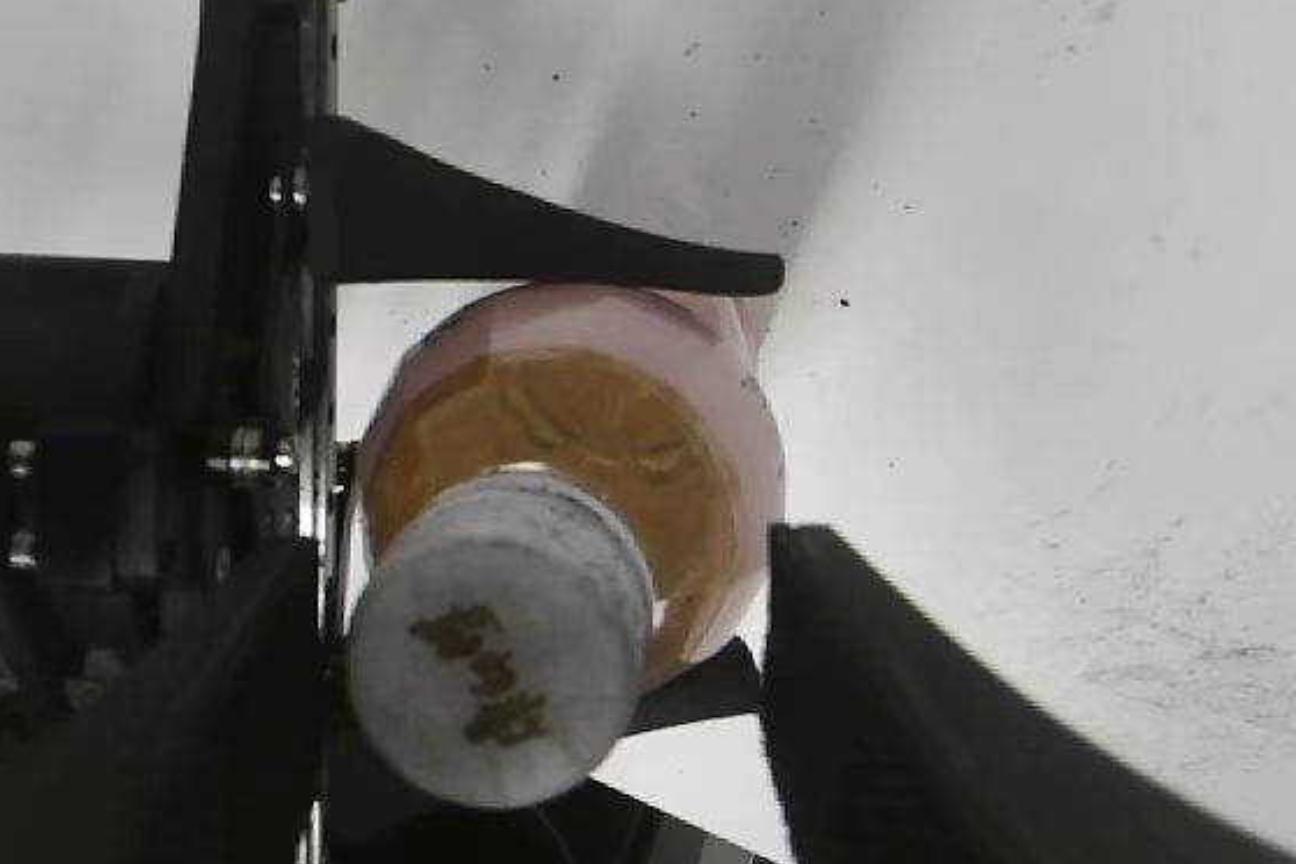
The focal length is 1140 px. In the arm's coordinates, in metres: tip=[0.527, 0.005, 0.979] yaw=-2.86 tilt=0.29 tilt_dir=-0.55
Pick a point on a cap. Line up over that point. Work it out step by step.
Cap: at (500, 665)
Where the gripper would land: (547, 616)
Error right in the image ≈ -0.002 m
Error up in the image ≈ 0.001 m
Image right, in the arm's axes = (cos(yaw), sin(yaw)) = (cos(-2.86), sin(-2.86)) = (-0.961, -0.278)
Image up, in the arm's axes = (-sin(yaw), cos(yaw)) = (0.278, -0.961)
Move = error right × image right + error up × image up = -0.002 × (-0.961, -0.278) + 0.001 × (0.278, -0.961) = (0.002, 0.000) m
Target = tip + move = (0.527, 0.005) + (0.002, 0.000) = (0.529, 0.005) m
Distance to move = √(0.002² + 0.000²) = 0.002 m
Lined up before the move (within 0.02 m)? 0.002 < 0.02, so yes
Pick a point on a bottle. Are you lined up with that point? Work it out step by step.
Bottle: at (577, 433)
Where the gripper would land: (547, 616)
Error right in the image ≈ 0.000 m
Error up in the image ≈ 0.014 m
Image right, in the arm's axes = (cos(yaw), sin(yaw)) = (cos(-2.86), sin(-2.86)) = (-0.961, -0.278)
Image up, in the arm's axes = (-sin(yaw), cos(yaw)) = (0.278, -0.961)
Move = error right × image right + error up × image up = 0.000 × (-0.961, -0.278) + 0.014 × (0.278, -0.961) = (0.004, -0.013) m
Target = tip + move = (0.527, 0.005) + (0.004, -0.013) = (0.531, -0.008) m
Distance to move = √(0.004² + (-0.013)²) = 0.014 m
Lined up (within 0.02 m)? 0.014 < 0.02, so yes
